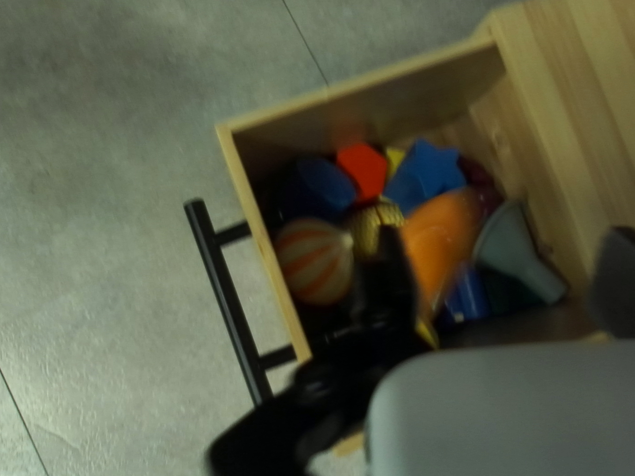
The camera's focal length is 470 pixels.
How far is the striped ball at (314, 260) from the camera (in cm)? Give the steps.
Actual span ≈ 5.2 cm
Edge pixels: (309, 218), (320, 305)
Span in the image = sqrt((320 - 309)^2 + (305 - 218)^2) = 88 px
Depth = focal length * actual span / span in the image = 470 * 5.2 / 88 = 27.8 cm
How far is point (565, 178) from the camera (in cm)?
21.3
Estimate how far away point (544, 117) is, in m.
0.216
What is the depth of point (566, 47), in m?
0.220
